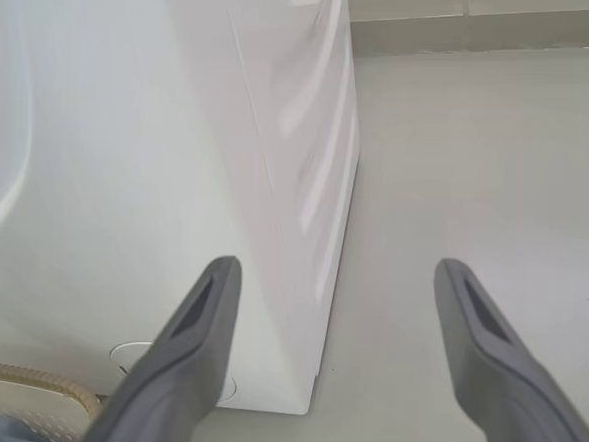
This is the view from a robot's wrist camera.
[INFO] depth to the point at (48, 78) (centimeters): 23
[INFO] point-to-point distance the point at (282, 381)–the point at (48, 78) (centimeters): 27
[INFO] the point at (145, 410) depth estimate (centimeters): 7
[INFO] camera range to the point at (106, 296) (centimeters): 35
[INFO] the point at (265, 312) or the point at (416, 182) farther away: point at (416, 182)
